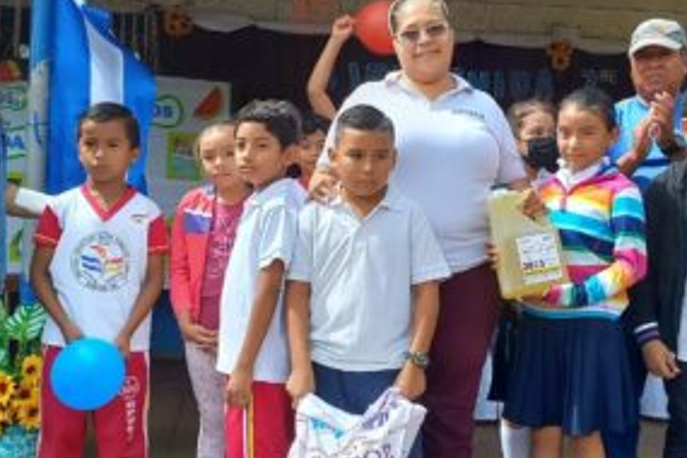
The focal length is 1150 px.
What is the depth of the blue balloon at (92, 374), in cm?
347.7
